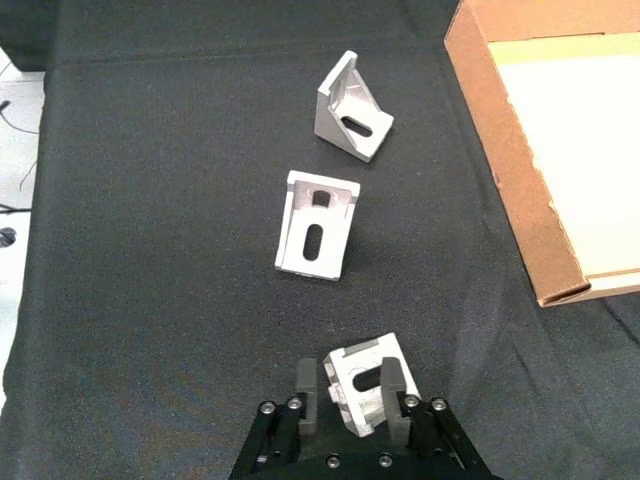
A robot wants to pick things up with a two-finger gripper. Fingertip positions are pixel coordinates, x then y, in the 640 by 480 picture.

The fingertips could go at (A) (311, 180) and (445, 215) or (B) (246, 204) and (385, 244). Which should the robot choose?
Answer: B

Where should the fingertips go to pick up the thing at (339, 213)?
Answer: [[261, 226], [366, 243]]

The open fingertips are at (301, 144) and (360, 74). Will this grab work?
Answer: Yes

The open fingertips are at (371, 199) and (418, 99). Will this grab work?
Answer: No

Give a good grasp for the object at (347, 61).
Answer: [[321, 148], [369, 85]]

